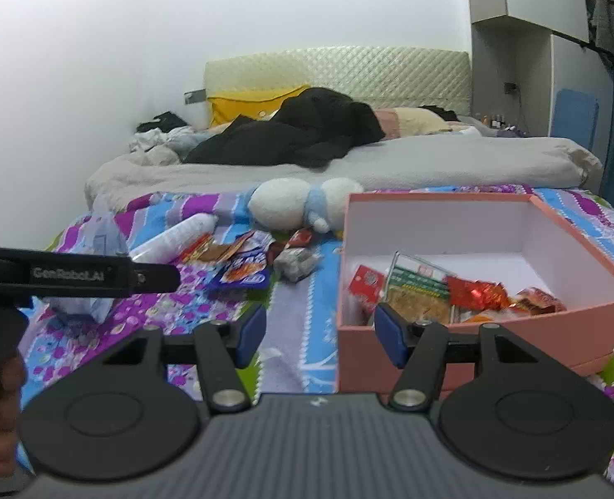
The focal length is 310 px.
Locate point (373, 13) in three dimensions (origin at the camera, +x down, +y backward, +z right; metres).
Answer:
(-1.549, -1.565, 0.422)

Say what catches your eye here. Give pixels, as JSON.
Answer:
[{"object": "pink box", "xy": [537, 344]}]

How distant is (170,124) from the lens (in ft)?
6.117

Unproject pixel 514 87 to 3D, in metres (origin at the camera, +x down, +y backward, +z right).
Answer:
(-1.157, -1.618, 1.487)

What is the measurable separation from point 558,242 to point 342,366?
1.250ft

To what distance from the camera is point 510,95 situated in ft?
5.481

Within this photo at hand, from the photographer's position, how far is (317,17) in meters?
1.610

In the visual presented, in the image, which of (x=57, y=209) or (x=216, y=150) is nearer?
(x=216, y=150)

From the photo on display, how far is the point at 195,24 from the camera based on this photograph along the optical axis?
1641mm

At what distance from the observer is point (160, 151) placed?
40.70 inches

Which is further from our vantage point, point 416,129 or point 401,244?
point 416,129

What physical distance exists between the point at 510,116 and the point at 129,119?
265.6 cm

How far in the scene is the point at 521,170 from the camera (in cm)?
70.6

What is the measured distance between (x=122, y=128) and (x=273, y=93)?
999mm

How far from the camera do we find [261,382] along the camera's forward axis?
322mm

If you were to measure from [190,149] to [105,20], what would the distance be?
4.049ft

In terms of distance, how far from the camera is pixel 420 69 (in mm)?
1665

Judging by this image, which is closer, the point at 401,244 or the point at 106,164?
the point at 401,244
